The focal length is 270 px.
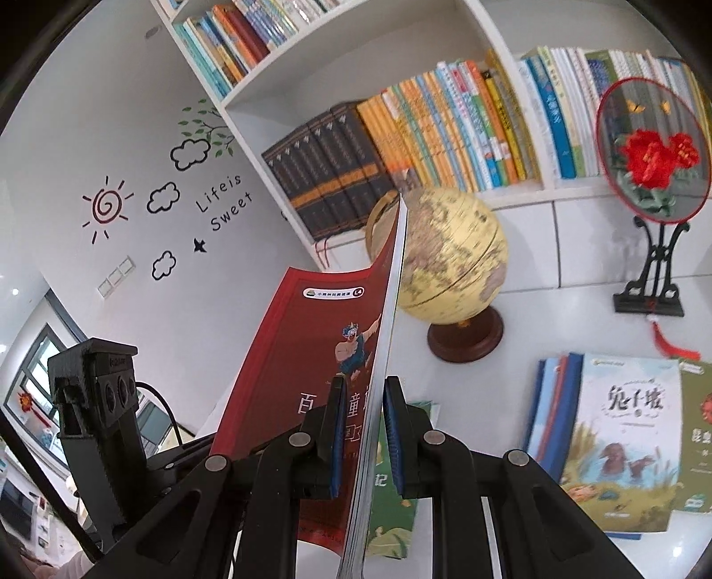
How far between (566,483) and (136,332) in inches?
64.52

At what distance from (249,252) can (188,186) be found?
0.619 m

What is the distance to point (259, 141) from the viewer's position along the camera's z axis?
469 mm

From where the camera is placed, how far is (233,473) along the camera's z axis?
2.75 inches

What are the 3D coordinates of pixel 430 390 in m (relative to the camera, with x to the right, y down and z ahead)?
(0.111, 0.118, 0.406)

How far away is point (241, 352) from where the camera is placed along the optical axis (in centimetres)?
160.5

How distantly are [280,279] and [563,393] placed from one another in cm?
185.2

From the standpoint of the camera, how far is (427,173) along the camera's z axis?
0.425m

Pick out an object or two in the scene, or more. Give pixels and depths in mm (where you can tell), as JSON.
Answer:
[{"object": "round fan", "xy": [652, 147]}, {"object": "white bookcase", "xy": [512, 196], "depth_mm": 352}, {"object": "globe", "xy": [459, 258], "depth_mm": 278}]

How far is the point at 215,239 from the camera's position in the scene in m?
1.479

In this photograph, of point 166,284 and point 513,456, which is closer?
point 513,456

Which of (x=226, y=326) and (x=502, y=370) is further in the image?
(x=226, y=326)

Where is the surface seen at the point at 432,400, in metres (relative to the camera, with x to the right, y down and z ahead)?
(0.110, 0.129, 0.392)

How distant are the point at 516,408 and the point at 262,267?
5.760 feet

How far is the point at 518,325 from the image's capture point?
0.409 meters

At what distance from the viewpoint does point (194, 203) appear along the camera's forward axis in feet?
4.433

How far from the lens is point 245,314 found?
1.645 metres

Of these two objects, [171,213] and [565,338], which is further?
[171,213]
